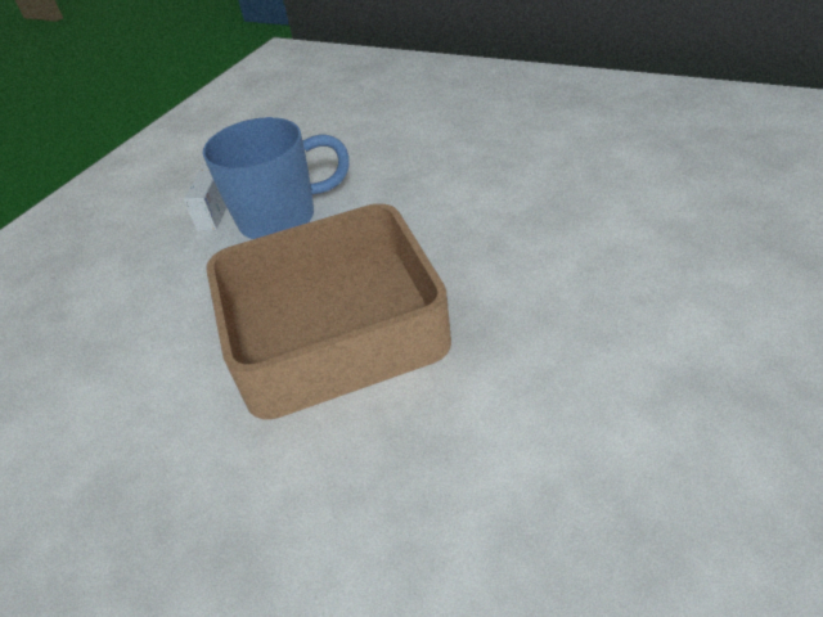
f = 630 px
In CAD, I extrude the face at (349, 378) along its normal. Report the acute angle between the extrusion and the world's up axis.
90°

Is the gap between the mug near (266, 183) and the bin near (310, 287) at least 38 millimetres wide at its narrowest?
Yes

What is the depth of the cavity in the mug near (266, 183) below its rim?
72 millimetres

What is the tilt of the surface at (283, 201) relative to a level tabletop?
85°

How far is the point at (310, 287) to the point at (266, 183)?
93 millimetres

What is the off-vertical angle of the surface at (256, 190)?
3°

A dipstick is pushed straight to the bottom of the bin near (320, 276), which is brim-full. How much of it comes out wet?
43 millimetres

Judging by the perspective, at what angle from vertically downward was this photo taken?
46°

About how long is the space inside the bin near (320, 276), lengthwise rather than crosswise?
135 millimetres

